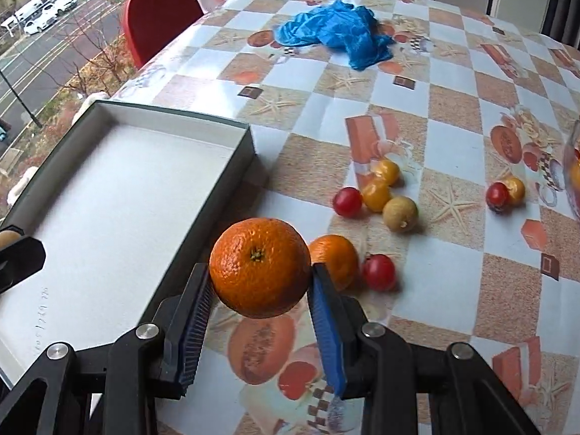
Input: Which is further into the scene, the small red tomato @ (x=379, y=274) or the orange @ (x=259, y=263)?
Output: The small red tomato
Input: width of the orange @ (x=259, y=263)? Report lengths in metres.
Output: 0.037 metres
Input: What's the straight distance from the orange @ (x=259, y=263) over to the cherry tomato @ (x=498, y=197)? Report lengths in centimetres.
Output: 21.3 centimetres
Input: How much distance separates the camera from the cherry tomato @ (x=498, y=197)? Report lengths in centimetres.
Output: 19.3 centimetres
